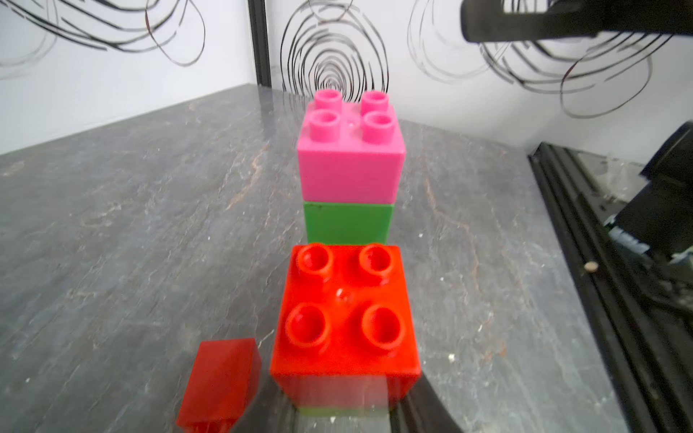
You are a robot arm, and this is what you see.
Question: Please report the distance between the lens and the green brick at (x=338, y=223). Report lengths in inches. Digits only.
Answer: 3.4

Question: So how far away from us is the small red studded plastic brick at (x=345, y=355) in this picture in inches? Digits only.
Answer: 2.1

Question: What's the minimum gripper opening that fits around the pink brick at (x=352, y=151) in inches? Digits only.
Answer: 1.2

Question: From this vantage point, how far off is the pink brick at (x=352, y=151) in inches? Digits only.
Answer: 2.7

